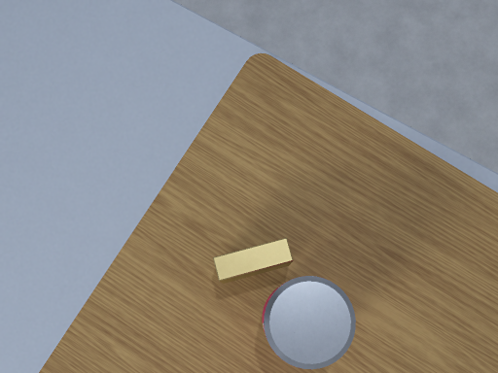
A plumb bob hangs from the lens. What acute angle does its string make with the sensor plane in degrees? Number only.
81
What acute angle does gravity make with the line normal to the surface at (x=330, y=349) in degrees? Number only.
0
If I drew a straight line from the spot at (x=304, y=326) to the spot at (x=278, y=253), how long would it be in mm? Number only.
73
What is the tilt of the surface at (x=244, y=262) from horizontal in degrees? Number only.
0
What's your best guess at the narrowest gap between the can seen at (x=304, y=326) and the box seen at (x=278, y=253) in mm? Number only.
14
